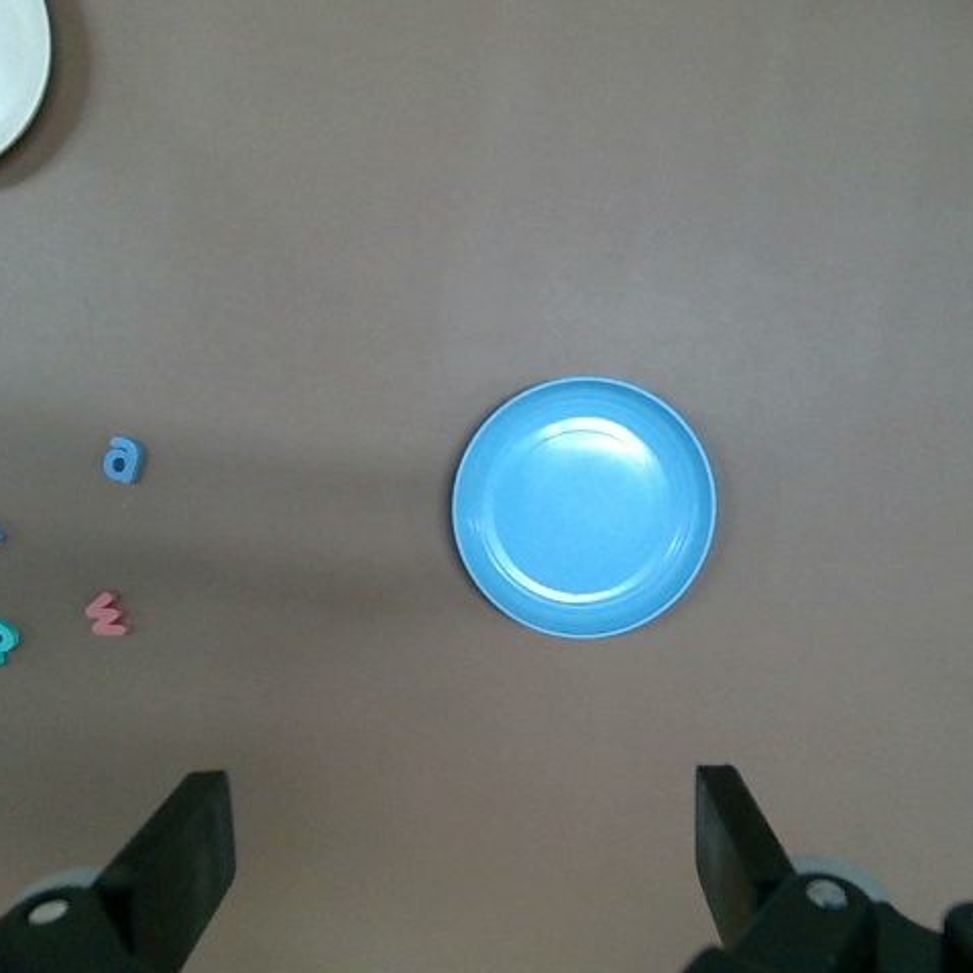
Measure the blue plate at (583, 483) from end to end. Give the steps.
Real span ≈ 19.7 cm
Edge pixels: (525, 624), (642, 391)
Apparent span = √((642 − 525)² + (624 − 391)²) = 261 px
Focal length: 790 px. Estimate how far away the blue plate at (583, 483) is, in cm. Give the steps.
Distance from the camera = focal length × real span / apparent span = 790 × 19.7 / 261 = 59.6 cm
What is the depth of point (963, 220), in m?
0.589
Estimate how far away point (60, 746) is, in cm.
62.9
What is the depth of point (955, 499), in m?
0.614
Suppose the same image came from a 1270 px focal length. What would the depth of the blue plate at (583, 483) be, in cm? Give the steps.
Distance from the camera = focal length × real span / apparent span = 1270 × 19.7 / 261 = 95.9 cm
